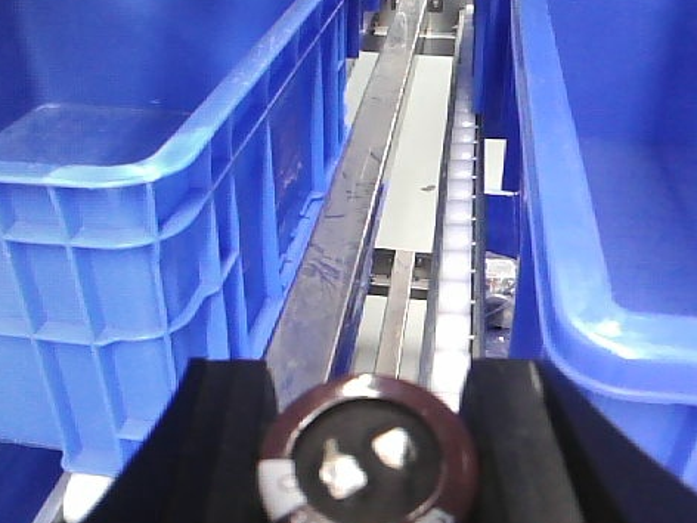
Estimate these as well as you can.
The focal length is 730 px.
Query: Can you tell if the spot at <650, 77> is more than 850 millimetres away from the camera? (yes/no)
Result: no
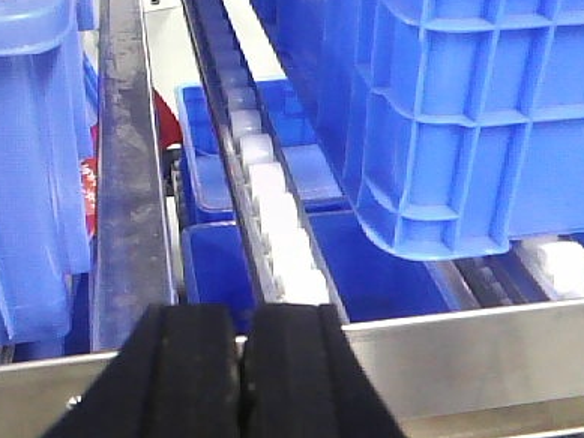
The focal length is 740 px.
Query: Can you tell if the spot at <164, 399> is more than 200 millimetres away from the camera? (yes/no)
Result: no
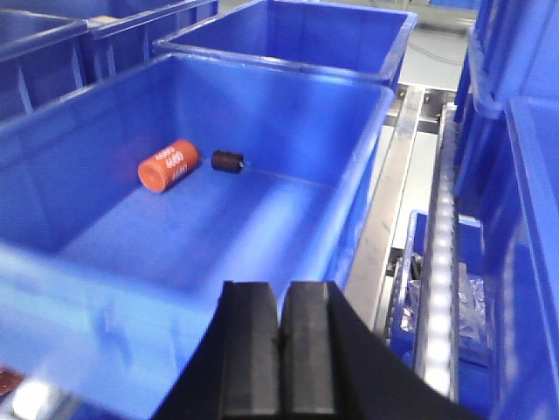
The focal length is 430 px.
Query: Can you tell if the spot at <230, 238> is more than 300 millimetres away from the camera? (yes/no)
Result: yes
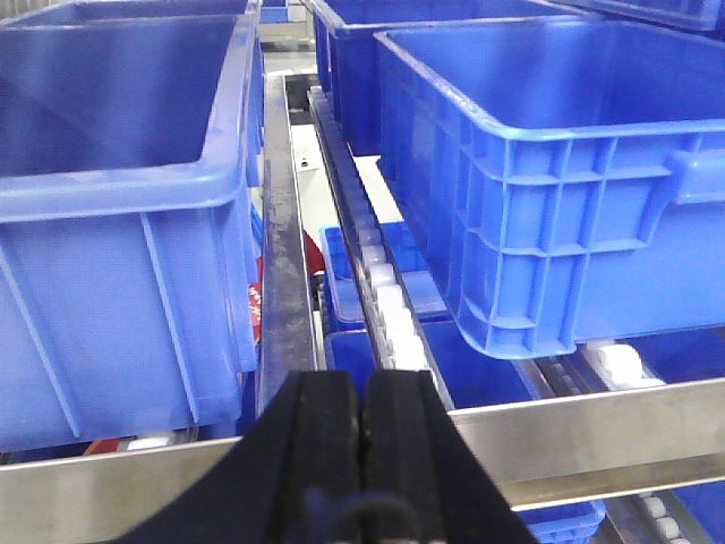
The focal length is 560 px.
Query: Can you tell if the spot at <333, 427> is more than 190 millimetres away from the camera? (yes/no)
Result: no
